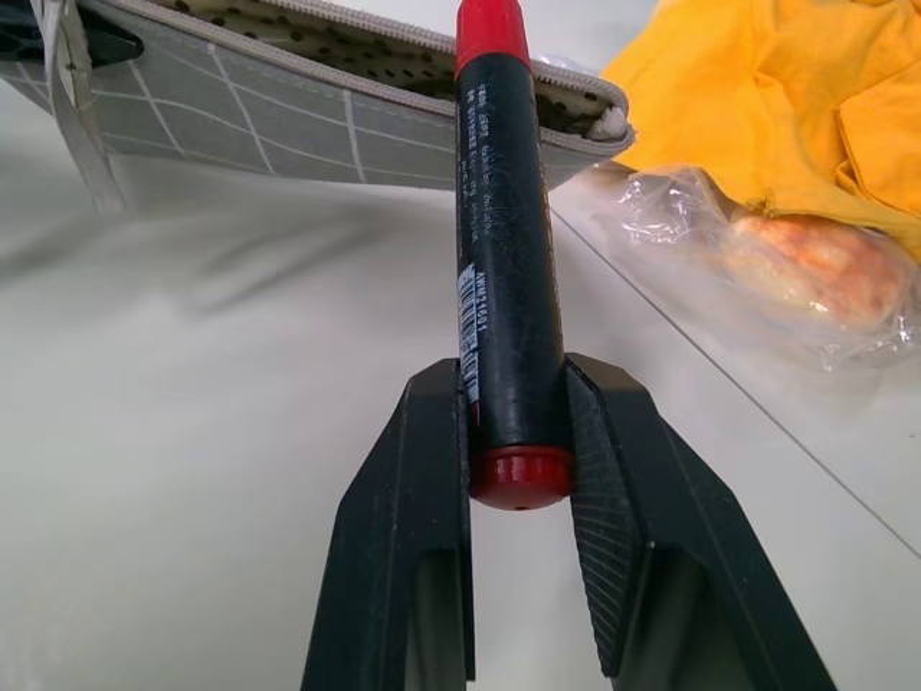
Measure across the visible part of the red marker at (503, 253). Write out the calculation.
True span ≈ 1.7 cm
Edges: (458, 257), (551, 250)
Span in pixels = √((551 − 458)² + (257 − 250)²) = 93 px
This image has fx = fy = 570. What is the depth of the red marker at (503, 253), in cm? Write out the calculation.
Distance from the camera = focal length × true span ÷ span in pixels = 570 × 1.7 ÷ 93 = 10.4 cm
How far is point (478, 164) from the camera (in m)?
0.112
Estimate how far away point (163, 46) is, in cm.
15.8
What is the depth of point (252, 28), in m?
0.161
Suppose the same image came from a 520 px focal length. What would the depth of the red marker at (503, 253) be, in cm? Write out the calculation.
Distance from the camera = focal length × true span ÷ span in pixels = 520 × 1.7 ÷ 93 = 9.5 cm
